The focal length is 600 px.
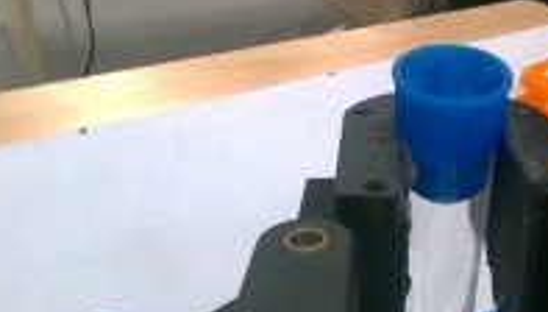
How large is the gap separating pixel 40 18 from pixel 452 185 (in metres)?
1.679

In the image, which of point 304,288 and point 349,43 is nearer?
point 304,288

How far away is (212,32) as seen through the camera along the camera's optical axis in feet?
6.757

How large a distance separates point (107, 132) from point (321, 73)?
202 millimetres

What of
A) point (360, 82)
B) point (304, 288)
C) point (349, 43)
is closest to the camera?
point (304, 288)

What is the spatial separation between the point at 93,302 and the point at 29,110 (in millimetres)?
214

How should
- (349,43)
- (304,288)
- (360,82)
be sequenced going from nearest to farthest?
(304,288) → (360,82) → (349,43)

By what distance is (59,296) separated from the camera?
308 millimetres

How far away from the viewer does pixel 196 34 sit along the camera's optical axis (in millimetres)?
2038

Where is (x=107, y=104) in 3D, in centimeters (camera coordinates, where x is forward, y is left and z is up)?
(48.3, 12.3, 4.0)

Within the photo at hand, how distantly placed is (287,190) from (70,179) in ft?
0.418

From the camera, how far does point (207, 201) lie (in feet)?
1.208

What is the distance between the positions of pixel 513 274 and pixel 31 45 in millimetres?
1676

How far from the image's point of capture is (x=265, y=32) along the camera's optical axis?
6.861 feet

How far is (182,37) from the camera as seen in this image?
6.590ft

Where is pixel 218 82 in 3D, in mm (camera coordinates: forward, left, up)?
(519, 44, 62)

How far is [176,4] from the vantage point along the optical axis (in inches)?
87.32

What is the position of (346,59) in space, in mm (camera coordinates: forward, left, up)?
(571, -70, 92)

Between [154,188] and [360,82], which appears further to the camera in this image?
[360,82]

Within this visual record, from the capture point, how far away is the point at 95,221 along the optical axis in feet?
1.153

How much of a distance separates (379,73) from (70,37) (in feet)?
4.315

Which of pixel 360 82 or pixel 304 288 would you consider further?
pixel 360 82

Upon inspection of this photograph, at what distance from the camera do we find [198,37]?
201.8cm
